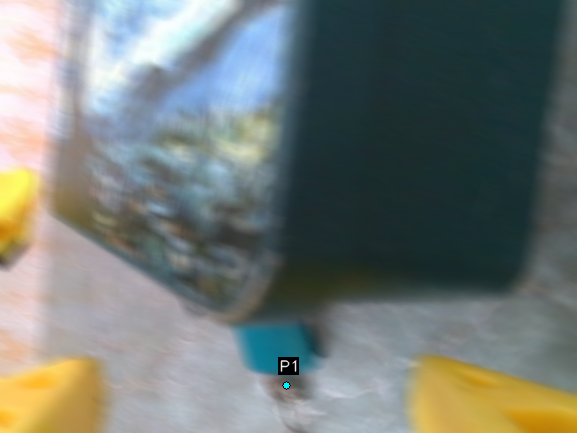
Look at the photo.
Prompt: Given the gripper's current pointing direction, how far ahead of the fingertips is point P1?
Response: approximately 2 in

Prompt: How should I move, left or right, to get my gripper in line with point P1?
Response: right

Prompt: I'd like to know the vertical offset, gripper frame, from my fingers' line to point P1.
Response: 3 in down

